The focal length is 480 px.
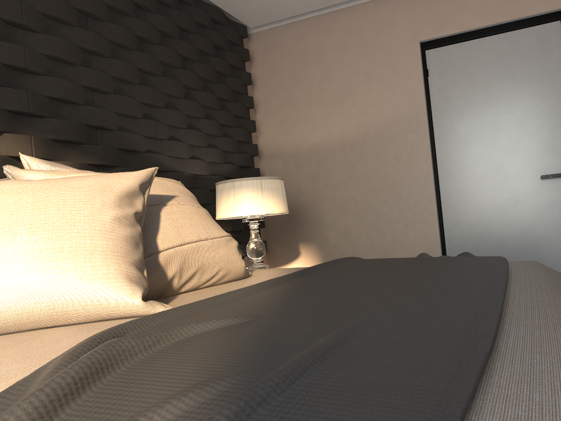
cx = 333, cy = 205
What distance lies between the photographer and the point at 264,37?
13.6 ft

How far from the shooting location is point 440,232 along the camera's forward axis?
363 centimetres

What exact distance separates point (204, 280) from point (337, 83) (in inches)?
108

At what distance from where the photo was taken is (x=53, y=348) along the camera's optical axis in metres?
0.85

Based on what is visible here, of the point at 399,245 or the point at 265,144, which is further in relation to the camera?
the point at 265,144

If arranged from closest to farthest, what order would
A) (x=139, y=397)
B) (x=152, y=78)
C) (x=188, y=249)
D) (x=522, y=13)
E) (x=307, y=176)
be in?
(x=139, y=397)
(x=188, y=249)
(x=152, y=78)
(x=522, y=13)
(x=307, y=176)

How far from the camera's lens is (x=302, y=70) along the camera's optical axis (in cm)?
401

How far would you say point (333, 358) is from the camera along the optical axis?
0.61m

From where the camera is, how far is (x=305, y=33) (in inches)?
158

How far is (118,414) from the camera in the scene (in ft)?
1.73

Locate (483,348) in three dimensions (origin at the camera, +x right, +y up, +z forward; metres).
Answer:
(0.20, -0.19, 0.63)

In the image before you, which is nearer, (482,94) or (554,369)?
(554,369)

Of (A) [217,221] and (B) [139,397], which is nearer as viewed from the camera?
(B) [139,397]

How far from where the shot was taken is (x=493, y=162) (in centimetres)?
350

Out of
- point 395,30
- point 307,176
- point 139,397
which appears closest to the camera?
point 139,397

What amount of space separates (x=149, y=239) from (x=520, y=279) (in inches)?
40.0

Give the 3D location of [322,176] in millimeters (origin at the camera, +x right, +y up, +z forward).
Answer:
(-91, 237, 3949)

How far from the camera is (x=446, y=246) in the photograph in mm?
3626

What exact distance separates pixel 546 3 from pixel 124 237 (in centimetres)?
328

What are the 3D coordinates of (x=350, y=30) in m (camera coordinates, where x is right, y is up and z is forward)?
(0.14, 1.40, 3.85)

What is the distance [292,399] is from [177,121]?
2817 mm

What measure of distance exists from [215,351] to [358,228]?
318cm

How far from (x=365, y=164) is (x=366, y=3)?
1267mm
